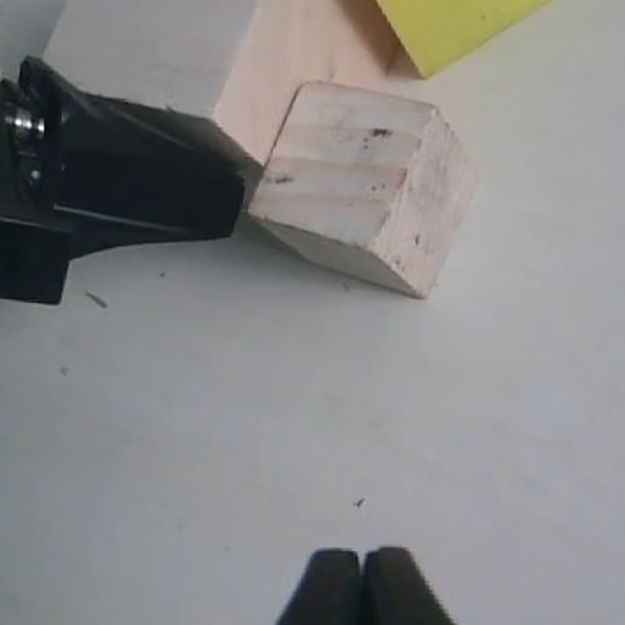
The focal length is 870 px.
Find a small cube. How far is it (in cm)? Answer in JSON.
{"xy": [367, 187], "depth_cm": 26.7}
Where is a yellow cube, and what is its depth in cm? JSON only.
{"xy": [442, 20], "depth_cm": 30.6}
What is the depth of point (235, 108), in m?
0.26
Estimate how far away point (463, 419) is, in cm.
29.1
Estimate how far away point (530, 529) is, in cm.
27.4
